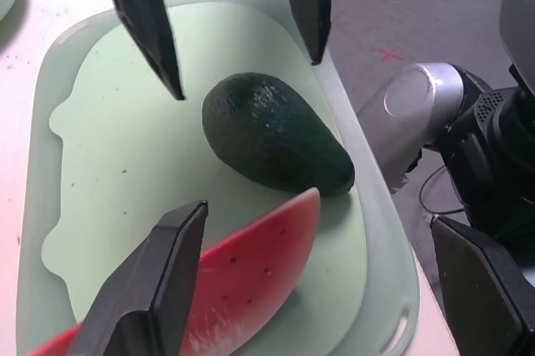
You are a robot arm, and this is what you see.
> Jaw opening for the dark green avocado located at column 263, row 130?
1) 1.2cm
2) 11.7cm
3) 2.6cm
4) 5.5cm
4
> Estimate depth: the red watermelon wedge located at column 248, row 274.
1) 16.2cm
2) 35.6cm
1
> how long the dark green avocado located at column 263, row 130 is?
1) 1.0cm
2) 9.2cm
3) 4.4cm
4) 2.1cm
2
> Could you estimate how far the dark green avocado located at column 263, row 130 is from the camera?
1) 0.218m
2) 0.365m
1
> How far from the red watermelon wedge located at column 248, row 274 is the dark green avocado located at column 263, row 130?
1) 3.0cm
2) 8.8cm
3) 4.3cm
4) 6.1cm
2
